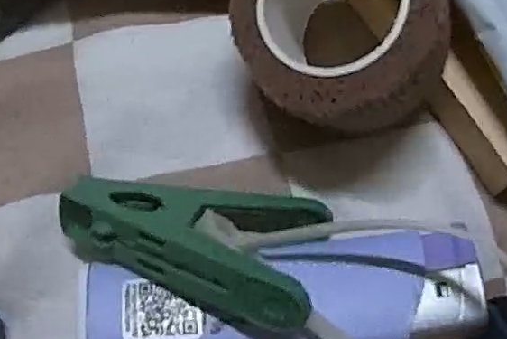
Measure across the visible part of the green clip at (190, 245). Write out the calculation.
Actual span ≈ 2.1 cm
Endpoints: (183, 299), (198, 188)
Span in the image = sqrt((198 - 183)^2 + (299 - 188)^2) = 112 px
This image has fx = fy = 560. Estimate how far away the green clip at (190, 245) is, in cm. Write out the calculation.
Depth = focal length * actual span / span in the image = 560 * 2.1 / 112 = 10.5 cm
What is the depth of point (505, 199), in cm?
10.8
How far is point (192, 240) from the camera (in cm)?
9.3
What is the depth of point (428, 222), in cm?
10.2
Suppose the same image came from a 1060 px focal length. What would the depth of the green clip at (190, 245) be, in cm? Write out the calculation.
Depth = focal length * actual span / span in the image = 1060 * 2.1 / 112 = 19.9 cm
